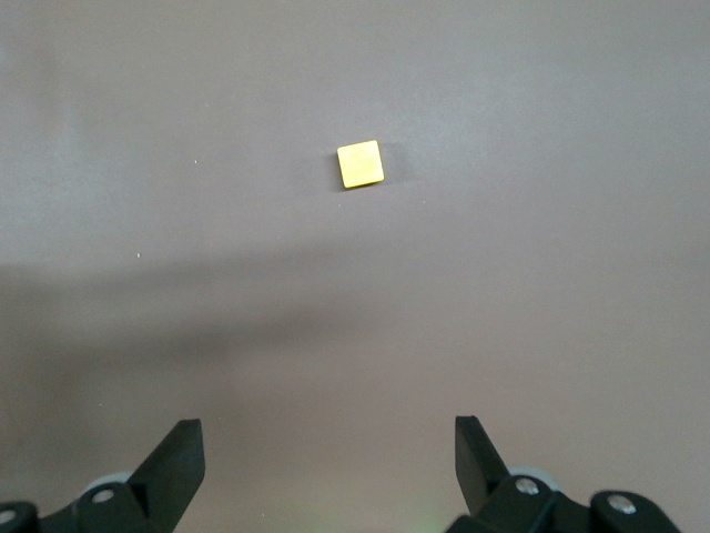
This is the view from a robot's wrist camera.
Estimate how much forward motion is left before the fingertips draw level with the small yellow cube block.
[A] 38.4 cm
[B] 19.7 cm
[A]

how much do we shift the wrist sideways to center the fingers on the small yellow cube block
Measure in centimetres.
Right 1.8 cm

